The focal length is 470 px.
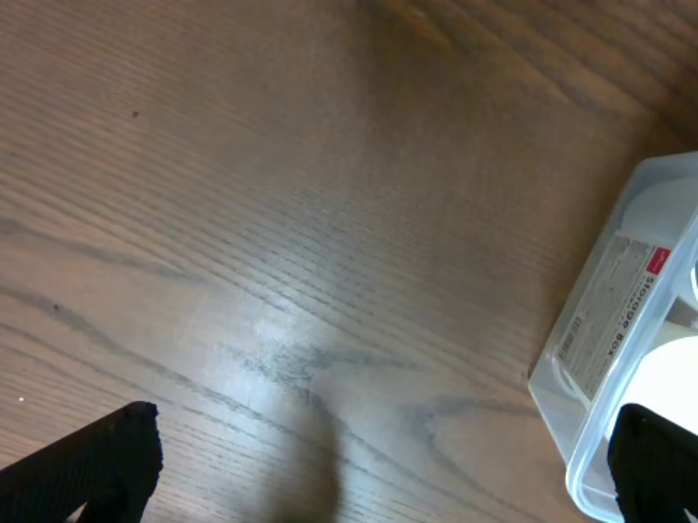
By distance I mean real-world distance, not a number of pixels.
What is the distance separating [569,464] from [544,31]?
0.225 metres

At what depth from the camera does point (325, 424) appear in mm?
312

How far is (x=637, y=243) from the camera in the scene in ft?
0.743

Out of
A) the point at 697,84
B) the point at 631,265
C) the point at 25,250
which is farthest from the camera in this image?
the point at 25,250

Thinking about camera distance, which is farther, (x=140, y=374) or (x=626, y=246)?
(x=140, y=374)

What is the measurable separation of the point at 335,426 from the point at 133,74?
244 mm

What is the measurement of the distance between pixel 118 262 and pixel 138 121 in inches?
3.33

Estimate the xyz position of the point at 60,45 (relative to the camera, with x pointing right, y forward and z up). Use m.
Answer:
(-0.158, 0.268, 0.119)

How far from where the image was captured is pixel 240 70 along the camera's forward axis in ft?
0.875

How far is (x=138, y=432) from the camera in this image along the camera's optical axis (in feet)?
0.297

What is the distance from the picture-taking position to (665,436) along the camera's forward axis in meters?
0.075

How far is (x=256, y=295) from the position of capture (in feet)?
0.967

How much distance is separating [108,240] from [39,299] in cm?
6.0

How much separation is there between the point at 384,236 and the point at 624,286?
0.131 m

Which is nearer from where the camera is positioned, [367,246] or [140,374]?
[367,246]

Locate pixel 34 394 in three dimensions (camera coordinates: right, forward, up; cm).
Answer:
(-20.3, 31.6, -8.6)

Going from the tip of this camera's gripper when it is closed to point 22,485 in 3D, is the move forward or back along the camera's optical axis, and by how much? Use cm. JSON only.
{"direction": "back", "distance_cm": 3.1}

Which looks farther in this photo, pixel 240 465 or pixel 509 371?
pixel 240 465

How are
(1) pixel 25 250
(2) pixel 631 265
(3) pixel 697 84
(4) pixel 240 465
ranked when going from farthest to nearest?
(4) pixel 240 465 > (1) pixel 25 250 > (3) pixel 697 84 > (2) pixel 631 265

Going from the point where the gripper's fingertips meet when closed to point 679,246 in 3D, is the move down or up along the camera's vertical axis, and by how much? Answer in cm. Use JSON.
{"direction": "up", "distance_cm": 4.0}

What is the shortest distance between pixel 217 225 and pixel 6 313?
145 mm

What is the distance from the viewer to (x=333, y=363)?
0.992 ft

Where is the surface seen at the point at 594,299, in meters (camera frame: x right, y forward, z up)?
(0.134, 0.250, -0.021)

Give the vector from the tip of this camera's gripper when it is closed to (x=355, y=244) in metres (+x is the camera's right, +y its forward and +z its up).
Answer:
(-0.001, 0.190, 0.044)

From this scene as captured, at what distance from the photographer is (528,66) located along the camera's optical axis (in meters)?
0.259

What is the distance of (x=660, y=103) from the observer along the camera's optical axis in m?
0.259

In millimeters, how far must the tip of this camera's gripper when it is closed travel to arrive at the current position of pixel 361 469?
247
